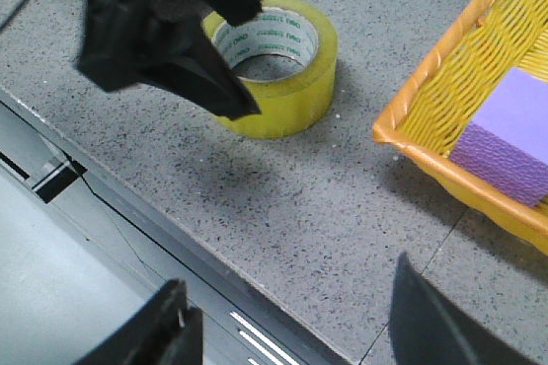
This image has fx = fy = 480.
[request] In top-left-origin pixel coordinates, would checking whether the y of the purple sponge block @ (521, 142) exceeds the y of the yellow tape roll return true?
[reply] yes
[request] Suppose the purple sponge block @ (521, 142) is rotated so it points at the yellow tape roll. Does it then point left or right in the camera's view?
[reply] left
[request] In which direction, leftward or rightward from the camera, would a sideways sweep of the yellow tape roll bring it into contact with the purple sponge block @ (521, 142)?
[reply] rightward
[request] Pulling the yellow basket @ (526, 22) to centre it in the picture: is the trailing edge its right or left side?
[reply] right
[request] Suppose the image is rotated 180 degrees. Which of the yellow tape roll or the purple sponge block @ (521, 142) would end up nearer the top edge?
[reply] the purple sponge block
